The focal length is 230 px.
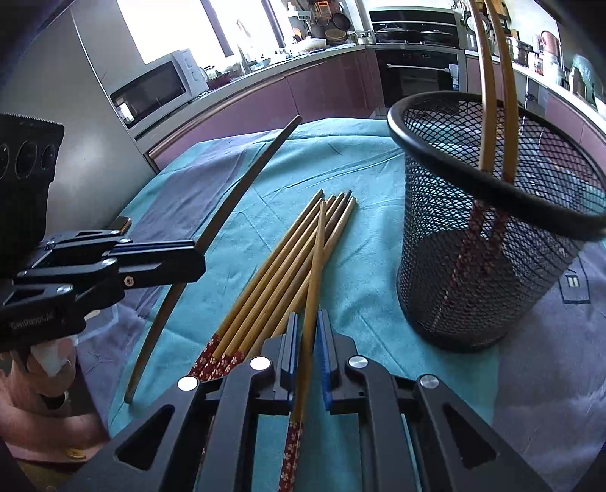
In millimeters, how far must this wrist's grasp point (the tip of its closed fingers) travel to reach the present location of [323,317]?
25

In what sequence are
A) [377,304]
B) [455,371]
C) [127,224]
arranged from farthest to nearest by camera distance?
1. [127,224]
2. [377,304]
3. [455,371]

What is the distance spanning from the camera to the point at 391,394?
0.194ft

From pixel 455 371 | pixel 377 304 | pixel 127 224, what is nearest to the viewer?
pixel 455 371

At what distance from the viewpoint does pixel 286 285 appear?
5.51 inches

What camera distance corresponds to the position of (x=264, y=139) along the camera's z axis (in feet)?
0.93

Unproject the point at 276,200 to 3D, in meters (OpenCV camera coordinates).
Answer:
(-0.026, -0.057, 0.208)

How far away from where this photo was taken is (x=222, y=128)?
0.64 meters

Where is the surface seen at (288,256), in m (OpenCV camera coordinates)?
(-0.011, -0.004, 0.155)

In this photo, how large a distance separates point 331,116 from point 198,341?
57.70 inches

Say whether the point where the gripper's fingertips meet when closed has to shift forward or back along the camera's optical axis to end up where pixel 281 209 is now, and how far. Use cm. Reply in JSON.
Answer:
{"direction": "forward", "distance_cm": 6.8}

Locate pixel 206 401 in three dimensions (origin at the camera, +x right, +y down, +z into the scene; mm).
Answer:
(-32, 45, 61)

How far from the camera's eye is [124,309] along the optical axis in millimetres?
179

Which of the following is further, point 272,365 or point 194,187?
point 194,187

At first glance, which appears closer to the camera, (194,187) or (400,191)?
(400,191)

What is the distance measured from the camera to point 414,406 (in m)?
0.06

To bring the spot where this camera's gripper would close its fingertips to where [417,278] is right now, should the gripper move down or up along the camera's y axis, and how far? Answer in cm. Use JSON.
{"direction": "up", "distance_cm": 3.0}

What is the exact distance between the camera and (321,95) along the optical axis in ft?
3.55

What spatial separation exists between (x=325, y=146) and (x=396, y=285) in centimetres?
17.7

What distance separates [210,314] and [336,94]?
5.152 ft

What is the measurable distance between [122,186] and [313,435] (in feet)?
1.81

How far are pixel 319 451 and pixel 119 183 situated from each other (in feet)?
1.84

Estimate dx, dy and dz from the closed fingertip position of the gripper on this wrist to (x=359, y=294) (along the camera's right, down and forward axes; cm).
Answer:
(3.1, -1.8, 0.3)

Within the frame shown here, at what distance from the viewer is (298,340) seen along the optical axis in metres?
0.10

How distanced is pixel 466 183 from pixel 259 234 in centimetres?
16.5

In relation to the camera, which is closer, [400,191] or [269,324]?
[269,324]

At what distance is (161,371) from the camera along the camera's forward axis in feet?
0.43
